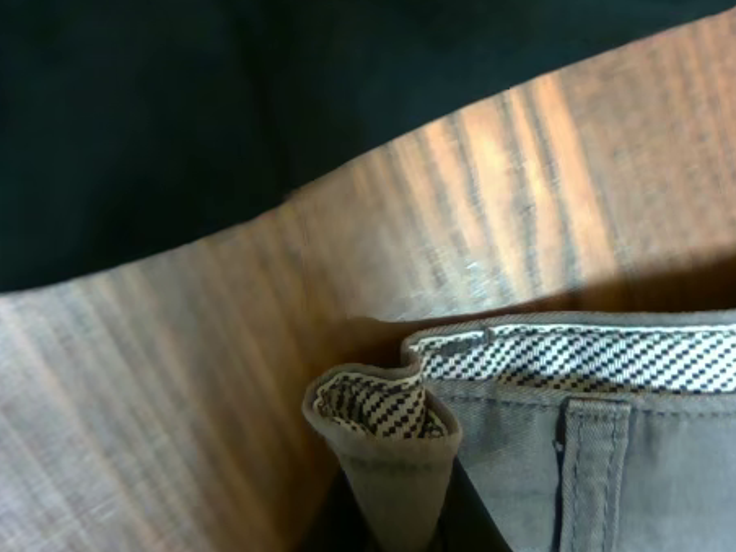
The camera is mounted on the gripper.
Q: Point <212, 276> and the waistband near <380, 433>: distance?
A: 7.3 centimeters
B: 14.4 centimeters
C: 3.7 centimeters
A: C
Q: how far away is point <557, 438> from the camera in this shot
A: 15.7 centimeters
B: 9.2 centimeters
A: B
Q: So is point <212, 276> further from the camera than 5 centimeters, would you say?
A: No
B: Yes
A: B
Q: Range to the waistband near <380, 433>?
A: 7.9 centimeters
B: 12.8 centimeters
A: A
